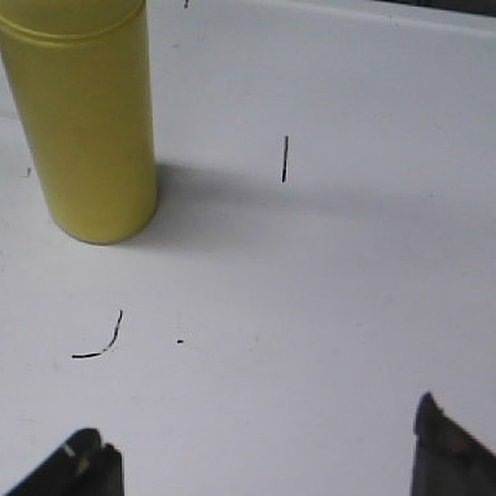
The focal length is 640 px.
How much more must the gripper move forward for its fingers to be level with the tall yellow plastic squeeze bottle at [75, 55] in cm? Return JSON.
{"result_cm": 17}
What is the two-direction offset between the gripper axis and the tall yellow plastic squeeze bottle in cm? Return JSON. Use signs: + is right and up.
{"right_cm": -7, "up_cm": 7}
